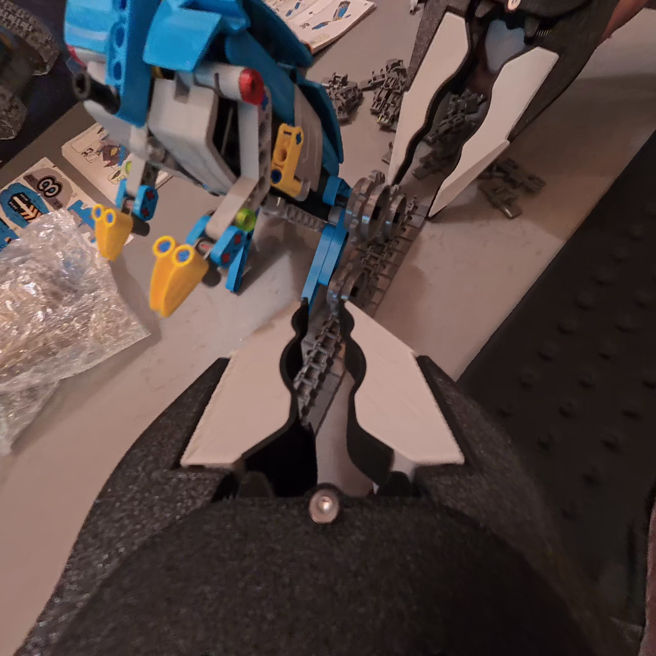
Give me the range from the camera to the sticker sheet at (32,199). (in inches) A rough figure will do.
11in
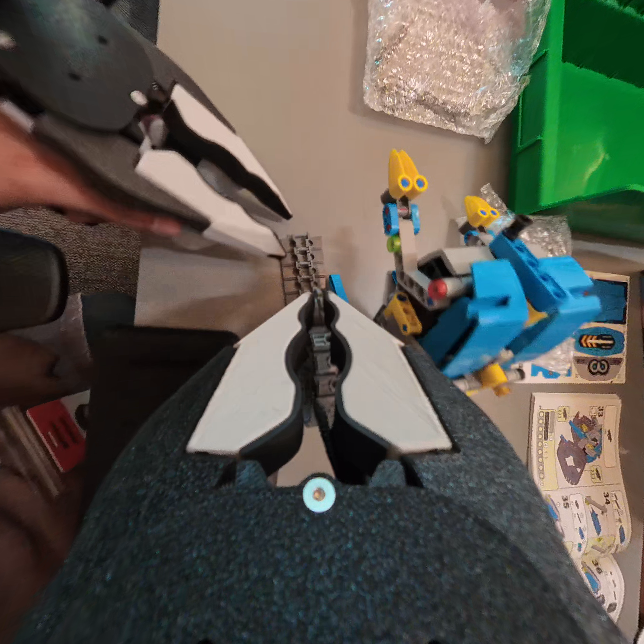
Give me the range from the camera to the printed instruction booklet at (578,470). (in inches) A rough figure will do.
12in
